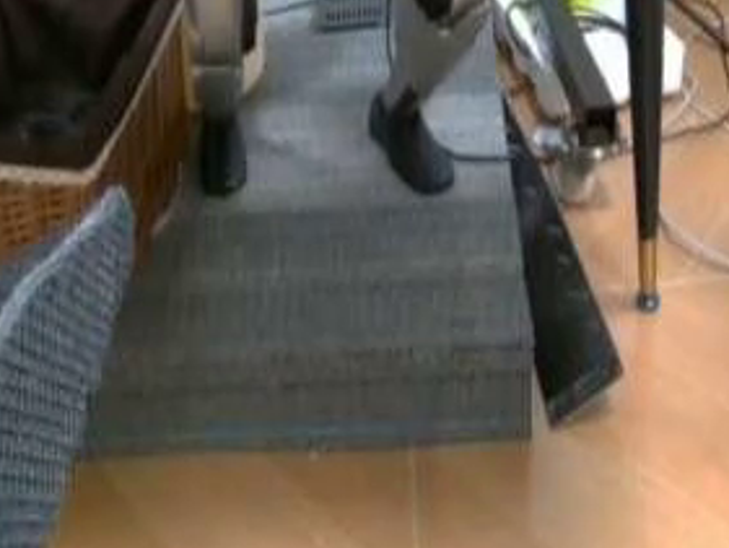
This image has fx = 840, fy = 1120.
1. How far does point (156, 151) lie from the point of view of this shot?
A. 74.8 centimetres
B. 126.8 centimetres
B.
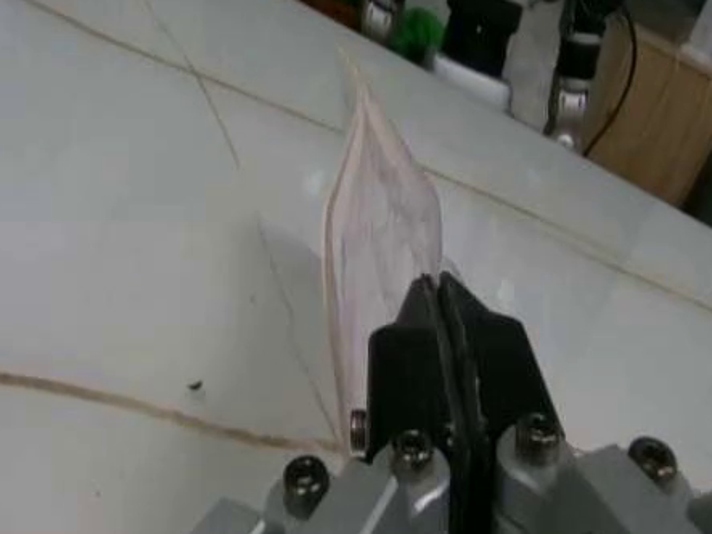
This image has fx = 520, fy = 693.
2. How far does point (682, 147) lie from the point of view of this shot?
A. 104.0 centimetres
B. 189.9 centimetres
B.
